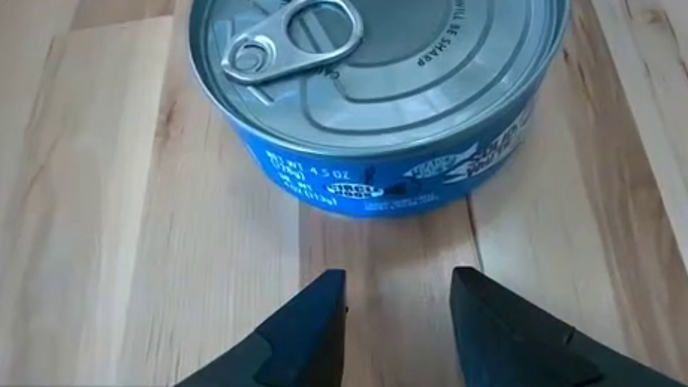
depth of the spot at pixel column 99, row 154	14.5cm
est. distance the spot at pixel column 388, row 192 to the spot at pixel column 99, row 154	9.2cm
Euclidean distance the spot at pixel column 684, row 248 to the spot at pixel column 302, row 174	8.8cm
